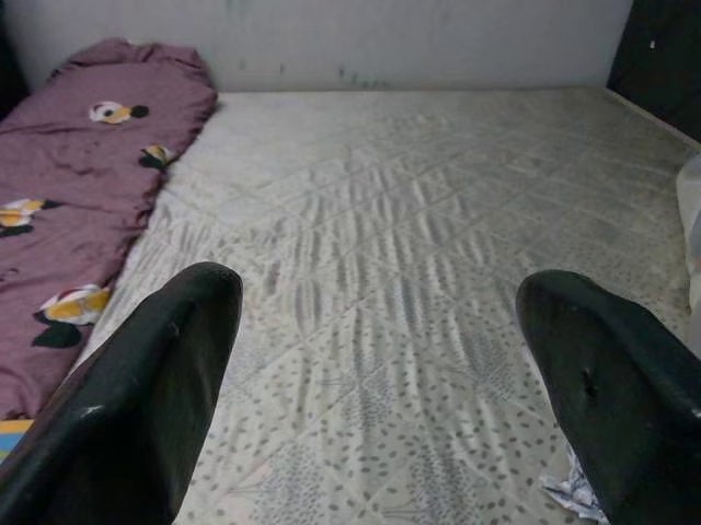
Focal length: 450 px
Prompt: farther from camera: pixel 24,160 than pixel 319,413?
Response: Yes

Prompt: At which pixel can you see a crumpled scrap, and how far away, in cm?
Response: 574,499, 40.4 centimetres

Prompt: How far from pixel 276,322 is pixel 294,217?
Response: About 25.7 centimetres

